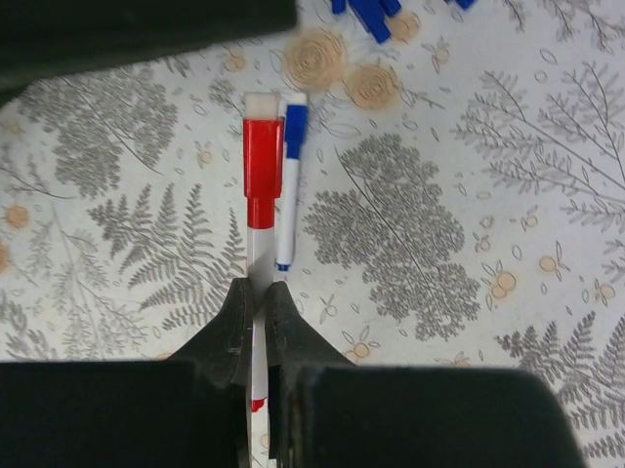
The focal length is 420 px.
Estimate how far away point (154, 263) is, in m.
0.300
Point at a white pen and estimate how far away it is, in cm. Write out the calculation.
Pixel: (296, 107)
Opposite edges: (282, 270), (298, 93)
Apparent size = √((298 - 282)² + (270 - 93)²) = 178 px
Actual size ≈ 11.3 cm
Distance = focal length × actual size / apparent size = 420 × 11.3 / 178 = 26.7 cm
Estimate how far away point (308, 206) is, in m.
0.273
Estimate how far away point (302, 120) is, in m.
0.259
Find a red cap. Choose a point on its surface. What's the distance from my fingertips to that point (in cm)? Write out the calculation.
Where the fingertips would meet: at (262, 290), depth ≈ 14.9 cm
Red cap: at (262, 131), depth ≈ 12.3 cm
Forward = object depth - fingertip depth = 12.3 - 14.9 = -2.6 cm
Right of the fingertips ≈ 0.0 cm
Down from the fingertips ≈ -5.0 cm
Straight-line distance = √(forward² + right² + down²) = √((-2.6)² + 0.0² + (-5.0)²) = 5.6 cm
